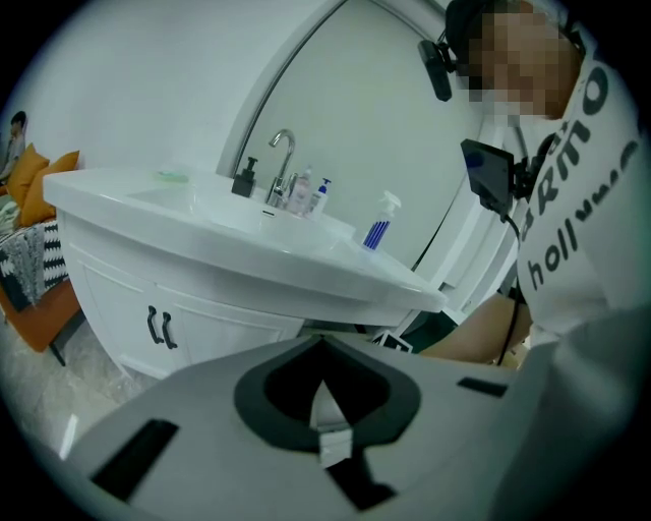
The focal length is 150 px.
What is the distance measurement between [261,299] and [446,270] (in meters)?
1.50

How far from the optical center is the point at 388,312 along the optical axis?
35.7 cm

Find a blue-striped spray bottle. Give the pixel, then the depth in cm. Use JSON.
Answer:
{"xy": [378, 222], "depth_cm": 57.9}

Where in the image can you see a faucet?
[283,164]

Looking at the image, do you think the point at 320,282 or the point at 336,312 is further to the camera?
the point at 336,312

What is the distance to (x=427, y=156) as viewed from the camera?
0.84m

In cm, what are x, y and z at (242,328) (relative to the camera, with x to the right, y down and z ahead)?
(-15.9, 13.5, 27.0)

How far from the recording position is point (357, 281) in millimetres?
236

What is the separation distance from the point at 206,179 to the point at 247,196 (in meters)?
0.19

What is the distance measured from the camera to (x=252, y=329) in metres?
0.28

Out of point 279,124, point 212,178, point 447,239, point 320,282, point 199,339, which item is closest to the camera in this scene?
point 320,282

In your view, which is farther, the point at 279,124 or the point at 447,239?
the point at 447,239

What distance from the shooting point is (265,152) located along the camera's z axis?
25.49 inches

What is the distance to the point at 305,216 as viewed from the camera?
23.29 inches

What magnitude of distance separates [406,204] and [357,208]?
1.292 ft

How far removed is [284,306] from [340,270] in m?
0.13

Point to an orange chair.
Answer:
(43,317)

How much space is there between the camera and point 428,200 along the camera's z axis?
1.02m

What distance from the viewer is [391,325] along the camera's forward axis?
1.294 feet

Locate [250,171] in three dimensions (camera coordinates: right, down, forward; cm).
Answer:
(-25.5, -31.3, 46.8)
